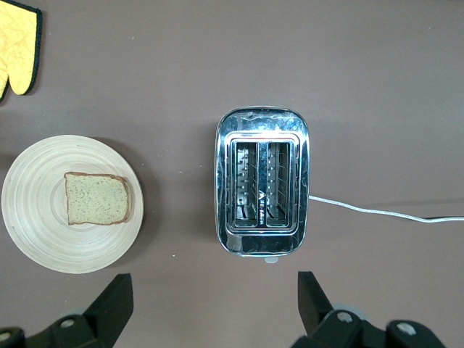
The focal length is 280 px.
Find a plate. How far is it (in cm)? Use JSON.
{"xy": [34, 212], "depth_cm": 61.7}
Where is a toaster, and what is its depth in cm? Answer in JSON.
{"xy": [262, 156], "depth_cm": 45.3}
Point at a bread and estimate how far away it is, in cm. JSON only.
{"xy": [98, 199], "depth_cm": 59.8}
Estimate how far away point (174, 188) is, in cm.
63.8
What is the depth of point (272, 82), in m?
0.617
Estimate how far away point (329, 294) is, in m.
0.671
